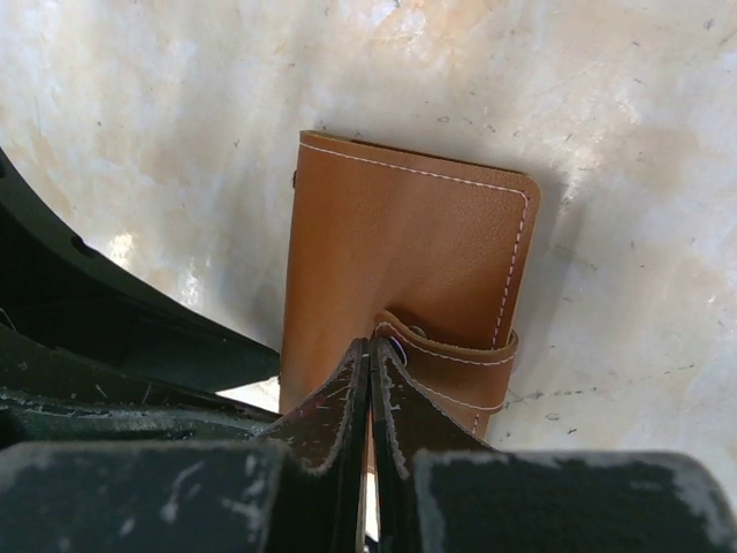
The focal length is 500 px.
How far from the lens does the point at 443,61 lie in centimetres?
13.7

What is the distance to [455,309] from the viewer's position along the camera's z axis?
0.140 metres

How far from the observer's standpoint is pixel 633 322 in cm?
12.6

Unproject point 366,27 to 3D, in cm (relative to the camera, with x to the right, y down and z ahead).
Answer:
(0.0, -7.4, 14.7)

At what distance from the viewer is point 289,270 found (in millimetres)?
168

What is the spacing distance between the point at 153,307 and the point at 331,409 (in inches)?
3.79

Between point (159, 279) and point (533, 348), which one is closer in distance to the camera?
point (533, 348)

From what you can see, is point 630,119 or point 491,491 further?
point 630,119

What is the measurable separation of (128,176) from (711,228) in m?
0.218

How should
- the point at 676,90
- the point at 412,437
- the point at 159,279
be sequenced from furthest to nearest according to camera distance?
the point at 159,279 > the point at 676,90 > the point at 412,437

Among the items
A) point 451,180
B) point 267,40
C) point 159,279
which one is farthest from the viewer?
point 159,279

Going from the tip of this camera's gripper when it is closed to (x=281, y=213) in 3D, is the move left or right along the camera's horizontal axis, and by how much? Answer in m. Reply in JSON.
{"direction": "left", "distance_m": 0.032}

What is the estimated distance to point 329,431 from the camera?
0.267 feet

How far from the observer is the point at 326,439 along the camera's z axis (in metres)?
0.077

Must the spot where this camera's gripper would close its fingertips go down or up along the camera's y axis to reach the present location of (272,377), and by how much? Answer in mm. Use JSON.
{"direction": "down", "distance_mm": 19}

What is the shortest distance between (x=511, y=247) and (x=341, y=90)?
7.3 cm

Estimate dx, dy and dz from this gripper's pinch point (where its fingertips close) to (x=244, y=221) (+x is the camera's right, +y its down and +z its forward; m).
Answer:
(-0.048, -0.042, 0.042)

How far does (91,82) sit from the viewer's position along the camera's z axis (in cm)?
21.9

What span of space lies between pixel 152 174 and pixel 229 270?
55mm

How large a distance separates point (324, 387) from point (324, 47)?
0.107 meters

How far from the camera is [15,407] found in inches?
4.35

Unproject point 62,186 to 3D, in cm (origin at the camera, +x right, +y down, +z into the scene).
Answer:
(-15.1, -4.5, 25.1)

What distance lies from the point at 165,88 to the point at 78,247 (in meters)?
0.076

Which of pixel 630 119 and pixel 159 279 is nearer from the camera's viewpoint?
pixel 630 119

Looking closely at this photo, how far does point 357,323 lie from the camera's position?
0.158 metres

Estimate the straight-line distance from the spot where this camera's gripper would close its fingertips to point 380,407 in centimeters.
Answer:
5.5

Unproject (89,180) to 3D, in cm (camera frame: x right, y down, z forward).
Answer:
(-13.1, -4.5, 23.8)
